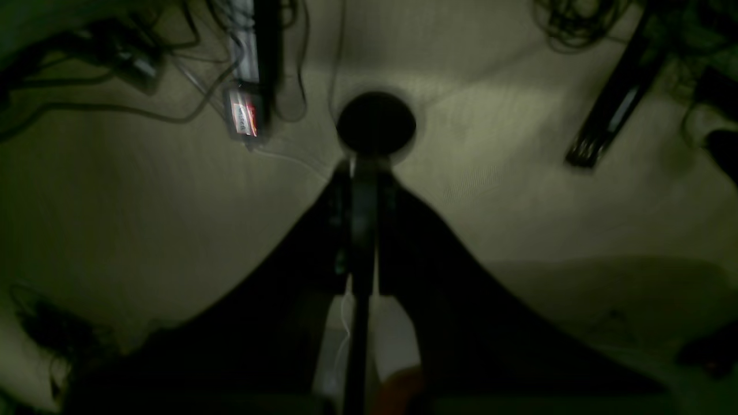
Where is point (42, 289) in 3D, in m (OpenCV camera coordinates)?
(-1.405, 0.351, 1.332)

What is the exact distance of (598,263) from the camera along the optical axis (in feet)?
3.854

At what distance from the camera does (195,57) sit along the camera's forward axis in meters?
0.784

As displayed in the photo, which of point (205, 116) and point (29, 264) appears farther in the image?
point (29, 264)

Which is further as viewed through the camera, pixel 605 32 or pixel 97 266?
pixel 97 266

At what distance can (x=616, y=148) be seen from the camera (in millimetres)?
902

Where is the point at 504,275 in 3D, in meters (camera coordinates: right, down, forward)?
(0.522, 0.263, 1.222)

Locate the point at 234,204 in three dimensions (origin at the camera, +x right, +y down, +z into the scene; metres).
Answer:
(-0.450, -0.010, 1.050)

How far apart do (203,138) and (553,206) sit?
110.6 centimetres

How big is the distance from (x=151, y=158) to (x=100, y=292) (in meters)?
0.804

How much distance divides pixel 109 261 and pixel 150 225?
11.87 inches

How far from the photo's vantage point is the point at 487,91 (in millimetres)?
816

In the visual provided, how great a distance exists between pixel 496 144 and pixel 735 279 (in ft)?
4.023

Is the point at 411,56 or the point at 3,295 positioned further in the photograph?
the point at 3,295

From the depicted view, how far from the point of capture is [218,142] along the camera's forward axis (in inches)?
36.14

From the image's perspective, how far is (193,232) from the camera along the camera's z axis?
3.700ft

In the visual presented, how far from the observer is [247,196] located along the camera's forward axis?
103.0cm

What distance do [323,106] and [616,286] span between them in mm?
1319

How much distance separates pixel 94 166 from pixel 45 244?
1.628ft

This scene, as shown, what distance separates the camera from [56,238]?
1.160 metres

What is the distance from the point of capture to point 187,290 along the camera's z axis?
1316 mm
